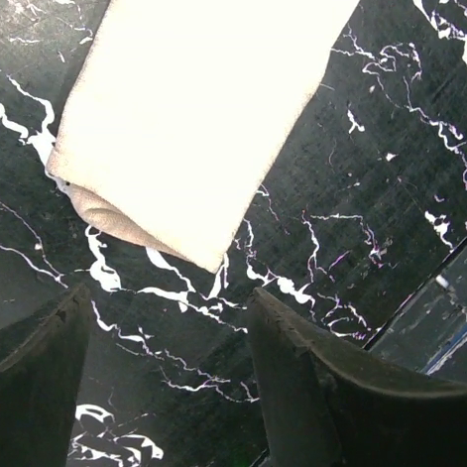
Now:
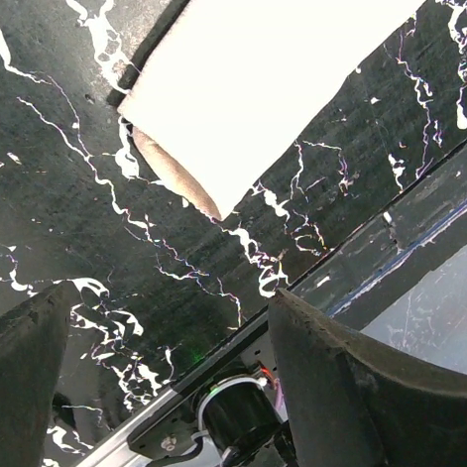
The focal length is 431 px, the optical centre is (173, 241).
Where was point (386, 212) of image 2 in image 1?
[439, 276]
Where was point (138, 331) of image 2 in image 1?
[157, 454]
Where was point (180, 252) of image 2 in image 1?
[189, 361]
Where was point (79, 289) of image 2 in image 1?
[78, 417]
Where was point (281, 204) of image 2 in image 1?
[301, 290]
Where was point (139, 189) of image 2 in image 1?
[125, 302]
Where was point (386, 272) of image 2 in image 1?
[456, 344]
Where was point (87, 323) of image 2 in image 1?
[95, 453]
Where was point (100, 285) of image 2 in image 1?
[101, 409]
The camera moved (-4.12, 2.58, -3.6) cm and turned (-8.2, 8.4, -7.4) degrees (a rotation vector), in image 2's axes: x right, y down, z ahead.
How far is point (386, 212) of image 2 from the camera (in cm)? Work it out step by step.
Match in image 1: (439, 276)
Lens distortion: small
Without the rotation = (439, 276) rotated by (8.2, -8.4, 7.4) degrees = (355, 241)
Parallax in x = 355 - 386 = -31 px
Pixels from centre = 355 - 173 = 182 px
Depth = (focal length * move right - pixels from centre * move ahead) / parallax = (431 * (-4.12) - 182 * (-3.6)) / (-31) = (-1775.72 - (-655.2)) / (-31) = -1120.52 / (-31) = 36.1 cm
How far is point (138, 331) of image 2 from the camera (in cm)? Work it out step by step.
Match in image 1: (157, 454)
Lens distortion: small
Without the rotation = (157, 454) rotated by (8.2, -8.4, 7.4) degrees = (73, 378)
Parallax in x = 73 - 138 = -65 px
Pixels from centre = 73 - 173 = -100 px
Depth = (focal length * move right - pixels from centre * move ahead) / parallax = (431 * (-4.12) - (-100) * (-3.6)) / (-65) = (-1775.72 - 360) / (-65) = -2135.72 / (-65) = 32.9 cm
